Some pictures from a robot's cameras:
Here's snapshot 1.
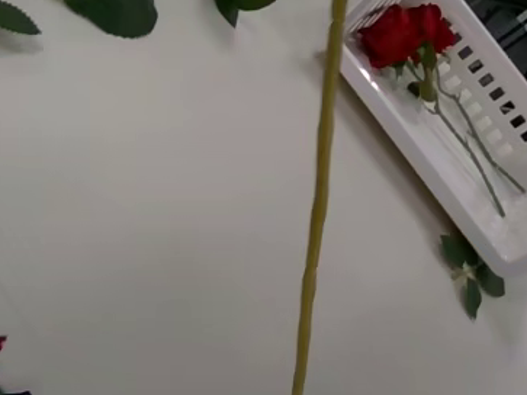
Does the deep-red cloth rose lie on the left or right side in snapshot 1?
right
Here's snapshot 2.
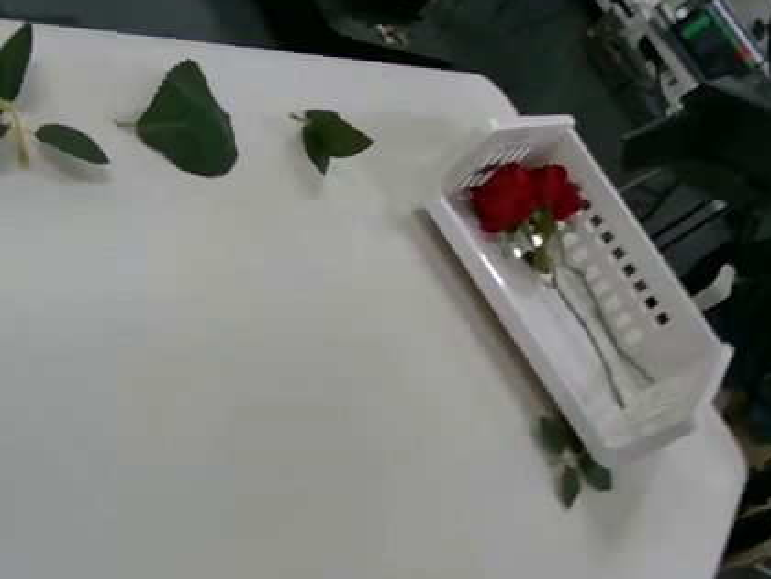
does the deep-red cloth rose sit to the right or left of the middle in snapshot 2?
right
